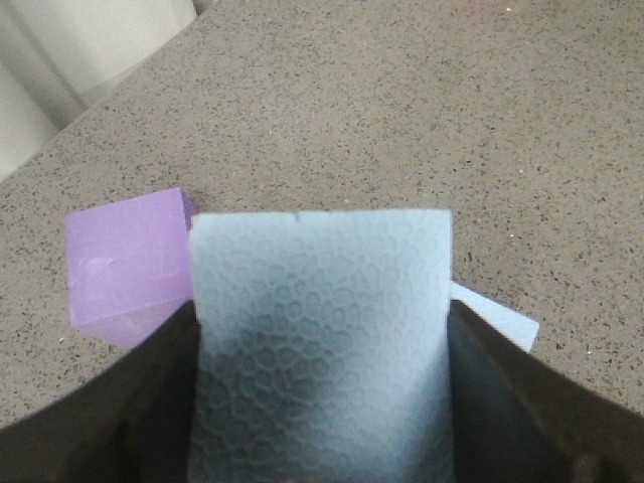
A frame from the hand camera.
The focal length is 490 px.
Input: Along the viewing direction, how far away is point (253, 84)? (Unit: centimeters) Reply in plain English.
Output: Looking through the camera, point (253, 84) is about 35.7 centimeters away.
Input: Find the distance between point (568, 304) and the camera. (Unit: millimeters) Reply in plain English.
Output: In camera coordinates, point (568, 304) has a depth of 277 millimeters.
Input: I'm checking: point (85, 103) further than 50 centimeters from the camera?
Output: no
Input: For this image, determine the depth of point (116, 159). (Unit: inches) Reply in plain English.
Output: Point (116, 159) is at a depth of 13.2 inches.
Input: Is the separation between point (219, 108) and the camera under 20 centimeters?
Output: no
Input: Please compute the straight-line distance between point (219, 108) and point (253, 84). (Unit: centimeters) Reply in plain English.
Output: The segment joining point (219, 108) and point (253, 84) has a length of 3.0 centimeters.
